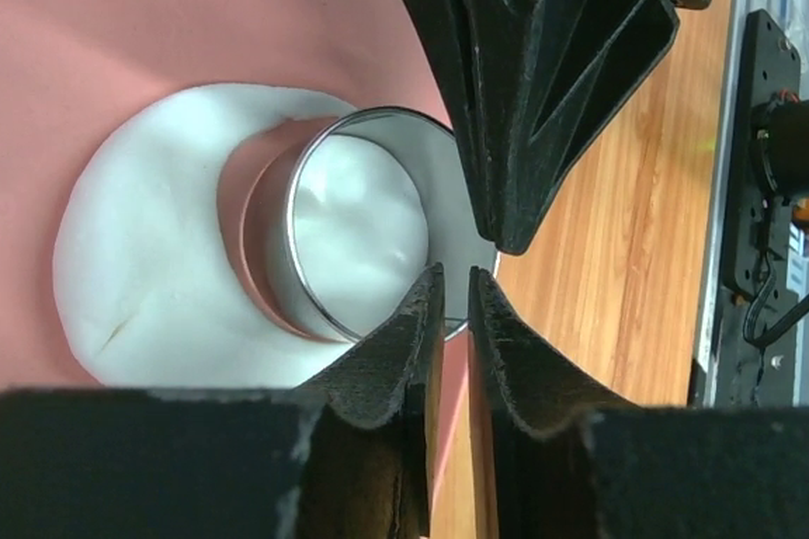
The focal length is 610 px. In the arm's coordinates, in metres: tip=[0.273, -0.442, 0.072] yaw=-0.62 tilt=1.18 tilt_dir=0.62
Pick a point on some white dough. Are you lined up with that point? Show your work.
White dough: at (167, 327)
Where the gripper would land if lowered straight down: (353, 285)
Error right in the image ≈ -0.056 m
Error up in the image ≈ -0.012 m
Image right, in the arm's axes = (cos(yaw), sin(yaw)) = (cos(-0.62), sin(-0.62)) = (0.814, -0.581)
Image up, in the arm's axes = (-sin(yaw), cos(yaw)) = (0.581, 0.814)
Move = error right · image right + error up · image up = -0.056 · (0.814, -0.581) + (-0.012) · (0.581, 0.814) = (-0.053, 0.023) m
Target = tip + move = (0.273, -0.442) + (-0.053, 0.023) = (0.220, -0.419) m
Distance to move = √((-0.053)² + 0.023²) = 0.058 m
Lined up (within 0.02 m)? 0.058 ≥ 0.02, so no
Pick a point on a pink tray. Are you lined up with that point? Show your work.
Pink tray: at (51, 9)
Where the gripper would land if lowered straight down: (353, 285)
Error right in the image ≈ -0.087 m
Error up in the image ≈ 0.065 m
Image right, in the arm's axes = (cos(yaw), sin(yaw)) = (cos(-0.62), sin(-0.62)) = (0.814, -0.581)
Image up, in the arm's axes = (-sin(yaw), cos(yaw)) = (0.581, 0.814)
Move = error right · image right + error up · image up = -0.087 · (0.814, -0.581) + 0.065 · (0.581, 0.814) = (-0.033, 0.103) m
Target = tip + move = (0.273, -0.442) + (-0.033, 0.103) = (0.240, -0.339) m
Distance to move = √((-0.033)² + 0.103²) = 0.108 m
Lined up (within 0.02 m)? 0.108 ≥ 0.02, so no
